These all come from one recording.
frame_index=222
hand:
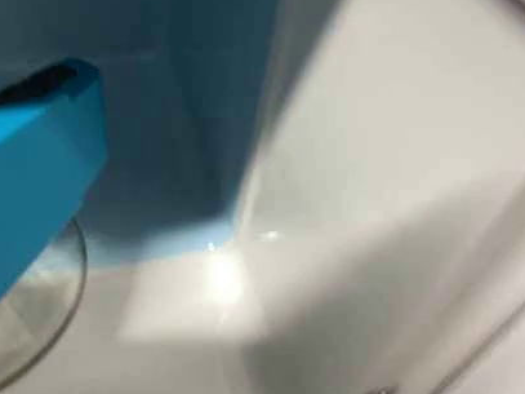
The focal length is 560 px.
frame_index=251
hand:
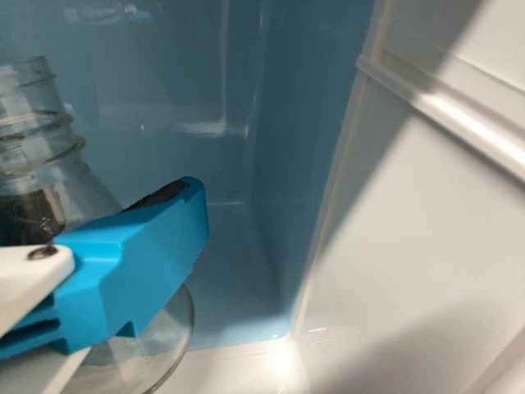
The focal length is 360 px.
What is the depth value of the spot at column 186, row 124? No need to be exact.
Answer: ~225 millimetres
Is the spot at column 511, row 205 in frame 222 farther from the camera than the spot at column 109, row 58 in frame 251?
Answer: no
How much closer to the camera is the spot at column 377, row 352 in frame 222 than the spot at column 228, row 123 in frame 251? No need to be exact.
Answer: 89 millimetres
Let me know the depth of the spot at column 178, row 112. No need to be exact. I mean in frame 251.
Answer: ~221 millimetres
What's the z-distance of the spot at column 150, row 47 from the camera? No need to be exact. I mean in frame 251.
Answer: ~199 millimetres
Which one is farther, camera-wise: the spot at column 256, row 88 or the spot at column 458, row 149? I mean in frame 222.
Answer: the spot at column 256, row 88
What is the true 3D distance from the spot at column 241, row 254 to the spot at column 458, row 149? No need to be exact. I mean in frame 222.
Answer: ~117 millimetres
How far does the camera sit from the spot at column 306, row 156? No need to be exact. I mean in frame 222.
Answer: ~150 millimetres
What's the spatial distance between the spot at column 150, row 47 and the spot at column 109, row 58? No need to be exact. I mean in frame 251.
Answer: ~23 millimetres
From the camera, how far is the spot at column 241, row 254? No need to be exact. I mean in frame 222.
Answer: ~208 millimetres
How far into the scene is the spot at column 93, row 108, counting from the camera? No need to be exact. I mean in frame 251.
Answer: ~209 millimetres
